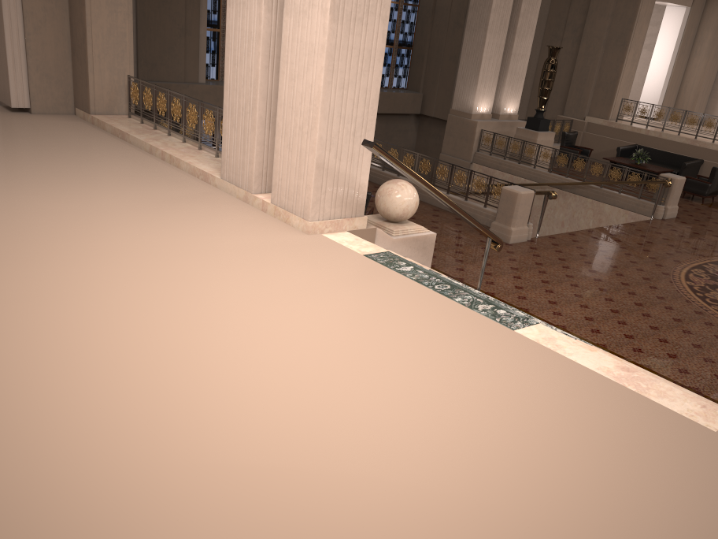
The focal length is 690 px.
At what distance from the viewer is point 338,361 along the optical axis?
4397 millimetres

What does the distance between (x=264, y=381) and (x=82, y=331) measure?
1269mm

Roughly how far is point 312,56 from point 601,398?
3966 mm

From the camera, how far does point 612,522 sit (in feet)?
10.4

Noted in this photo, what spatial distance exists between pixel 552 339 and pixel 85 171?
5.71 meters

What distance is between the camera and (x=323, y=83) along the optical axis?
6.45 meters

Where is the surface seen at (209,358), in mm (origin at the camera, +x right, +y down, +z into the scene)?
(-916, 547, 4215)

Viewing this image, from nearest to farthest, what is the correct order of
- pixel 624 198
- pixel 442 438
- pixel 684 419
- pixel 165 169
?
1. pixel 442 438
2. pixel 684 419
3. pixel 165 169
4. pixel 624 198

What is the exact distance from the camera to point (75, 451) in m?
3.18

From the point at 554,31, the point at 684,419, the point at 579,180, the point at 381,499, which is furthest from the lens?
the point at 554,31

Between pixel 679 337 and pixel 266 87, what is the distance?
5.46 meters

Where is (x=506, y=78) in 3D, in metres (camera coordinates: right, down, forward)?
(3.62, -4.64, 17.75)

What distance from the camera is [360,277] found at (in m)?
5.91

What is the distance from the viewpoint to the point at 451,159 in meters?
17.9

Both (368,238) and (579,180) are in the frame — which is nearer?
(368,238)

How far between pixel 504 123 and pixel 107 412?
15.7 metres

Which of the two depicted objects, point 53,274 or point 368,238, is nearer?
point 53,274

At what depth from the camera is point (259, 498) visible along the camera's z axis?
302 cm

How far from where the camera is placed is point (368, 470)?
3328 mm

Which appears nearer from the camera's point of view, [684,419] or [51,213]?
[684,419]

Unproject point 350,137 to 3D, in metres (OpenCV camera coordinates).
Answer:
(-0.08, -1.25, 6.85)

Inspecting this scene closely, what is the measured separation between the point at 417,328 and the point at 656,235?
922 cm

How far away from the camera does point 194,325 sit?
4.63 meters
